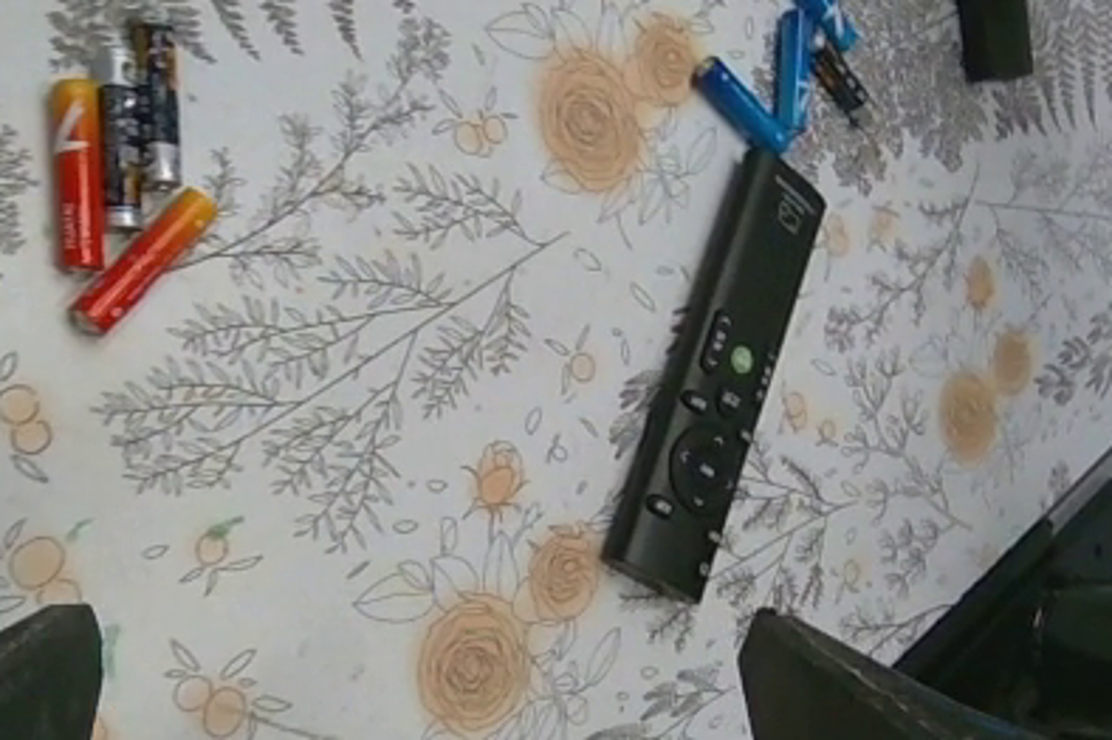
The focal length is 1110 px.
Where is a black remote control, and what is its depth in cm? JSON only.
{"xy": [721, 362], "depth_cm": 35.8}
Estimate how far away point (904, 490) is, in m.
0.432
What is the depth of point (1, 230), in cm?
25.2
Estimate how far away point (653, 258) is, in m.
0.360
